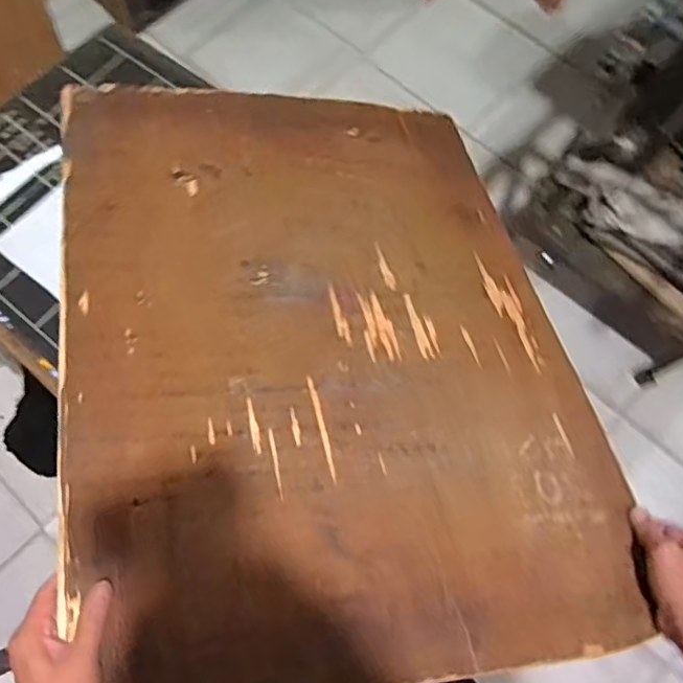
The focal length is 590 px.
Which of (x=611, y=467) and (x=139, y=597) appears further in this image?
(x=611, y=467)

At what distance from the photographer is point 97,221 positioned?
0.675 m

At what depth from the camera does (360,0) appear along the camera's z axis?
7.258 feet

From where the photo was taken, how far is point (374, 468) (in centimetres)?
60.6

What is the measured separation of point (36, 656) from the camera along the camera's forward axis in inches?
15.35

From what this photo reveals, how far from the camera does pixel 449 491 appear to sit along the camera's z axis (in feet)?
2.029

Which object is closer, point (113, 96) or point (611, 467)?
point (611, 467)

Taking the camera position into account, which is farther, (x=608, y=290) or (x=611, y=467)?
(x=608, y=290)

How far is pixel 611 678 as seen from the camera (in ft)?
4.197

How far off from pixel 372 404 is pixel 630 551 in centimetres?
30.2

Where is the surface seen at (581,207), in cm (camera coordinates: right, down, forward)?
(51.4, -28.6, 150.2)

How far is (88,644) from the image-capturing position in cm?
41.2

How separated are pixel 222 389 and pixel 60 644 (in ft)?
0.944

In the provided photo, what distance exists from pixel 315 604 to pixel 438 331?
36.7 cm

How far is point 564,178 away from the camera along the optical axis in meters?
1.539

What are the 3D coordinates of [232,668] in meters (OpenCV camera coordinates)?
(-0.092, 0.275, 0.454)

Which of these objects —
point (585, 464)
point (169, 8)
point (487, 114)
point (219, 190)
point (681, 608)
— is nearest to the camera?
point (681, 608)

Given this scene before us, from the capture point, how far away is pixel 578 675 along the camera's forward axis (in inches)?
50.56

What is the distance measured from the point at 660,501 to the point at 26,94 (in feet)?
5.495

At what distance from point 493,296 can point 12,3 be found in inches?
48.49

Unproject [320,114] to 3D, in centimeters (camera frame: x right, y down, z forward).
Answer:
(-4.4, -32.6, 91.6)

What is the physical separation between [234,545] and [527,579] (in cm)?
29.2

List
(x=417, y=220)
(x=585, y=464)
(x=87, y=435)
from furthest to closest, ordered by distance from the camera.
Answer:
(x=417, y=220) > (x=585, y=464) > (x=87, y=435)
